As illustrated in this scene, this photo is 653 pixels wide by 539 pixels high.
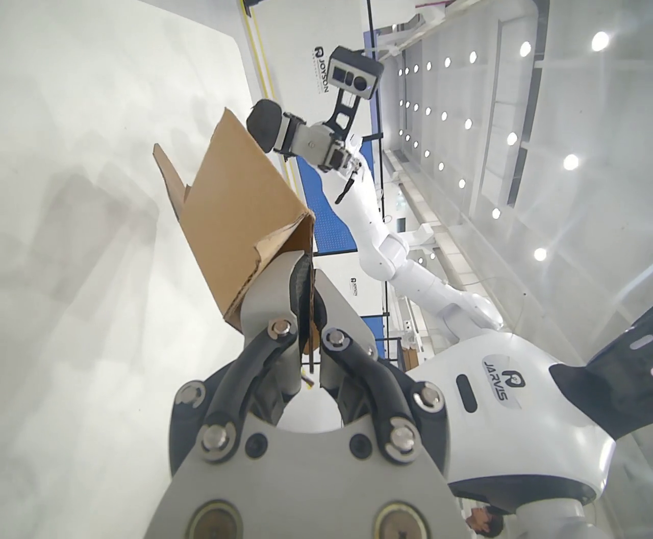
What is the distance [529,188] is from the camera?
3.761m

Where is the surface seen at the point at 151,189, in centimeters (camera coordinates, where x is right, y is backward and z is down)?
(-18.5, -27.3, -9.7)

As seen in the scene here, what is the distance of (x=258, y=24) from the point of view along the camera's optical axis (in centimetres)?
233.2

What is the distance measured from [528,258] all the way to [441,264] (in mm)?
1991

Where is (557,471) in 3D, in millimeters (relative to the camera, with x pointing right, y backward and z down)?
(356, -310, 286)

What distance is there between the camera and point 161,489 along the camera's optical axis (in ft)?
0.790

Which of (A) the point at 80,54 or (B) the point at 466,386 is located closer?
(A) the point at 80,54

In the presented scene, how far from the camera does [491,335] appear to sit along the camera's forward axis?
1.630ft

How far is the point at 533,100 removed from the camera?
10.904 feet

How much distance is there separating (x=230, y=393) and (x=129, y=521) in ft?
0.903

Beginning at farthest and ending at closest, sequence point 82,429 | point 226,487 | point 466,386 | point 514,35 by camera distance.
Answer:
point 514,35
point 466,386
point 82,429
point 226,487

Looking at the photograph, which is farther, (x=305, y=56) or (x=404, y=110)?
(x=404, y=110)

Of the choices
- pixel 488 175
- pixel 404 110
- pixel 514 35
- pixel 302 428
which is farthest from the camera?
pixel 404 110

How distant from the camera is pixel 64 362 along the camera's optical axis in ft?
0.560

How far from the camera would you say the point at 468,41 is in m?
4.211

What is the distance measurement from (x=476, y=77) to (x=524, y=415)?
618.3 centimetres

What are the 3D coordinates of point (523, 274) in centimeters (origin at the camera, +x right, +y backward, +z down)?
(369.7, -411.5, 1.5)

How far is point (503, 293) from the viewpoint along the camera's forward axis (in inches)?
181.45

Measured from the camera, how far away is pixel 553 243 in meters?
3.485

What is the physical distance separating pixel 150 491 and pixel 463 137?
21.777 feet

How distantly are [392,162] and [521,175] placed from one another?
3.532 m

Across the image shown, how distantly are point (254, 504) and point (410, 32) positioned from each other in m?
7.271

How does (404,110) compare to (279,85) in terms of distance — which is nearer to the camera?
(279,85)
